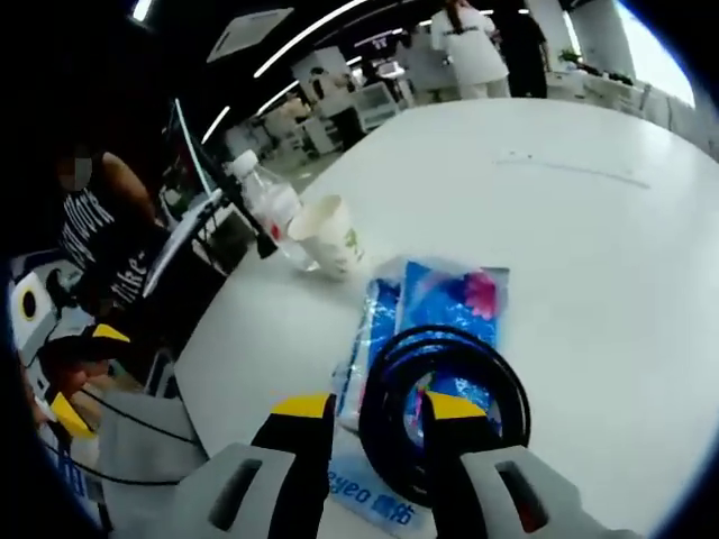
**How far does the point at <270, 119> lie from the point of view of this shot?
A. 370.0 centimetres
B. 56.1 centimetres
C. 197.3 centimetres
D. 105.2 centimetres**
A.

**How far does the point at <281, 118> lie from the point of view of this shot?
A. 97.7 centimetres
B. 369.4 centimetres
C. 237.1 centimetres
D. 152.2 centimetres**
B.

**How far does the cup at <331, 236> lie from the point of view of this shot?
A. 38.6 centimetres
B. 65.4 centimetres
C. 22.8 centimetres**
C.

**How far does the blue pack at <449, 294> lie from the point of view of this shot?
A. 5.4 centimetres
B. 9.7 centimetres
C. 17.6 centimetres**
C.

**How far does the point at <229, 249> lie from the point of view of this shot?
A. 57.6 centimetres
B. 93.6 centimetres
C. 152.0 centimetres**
C.

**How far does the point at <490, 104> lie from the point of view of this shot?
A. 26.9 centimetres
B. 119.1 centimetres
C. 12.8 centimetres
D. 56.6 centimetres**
D.

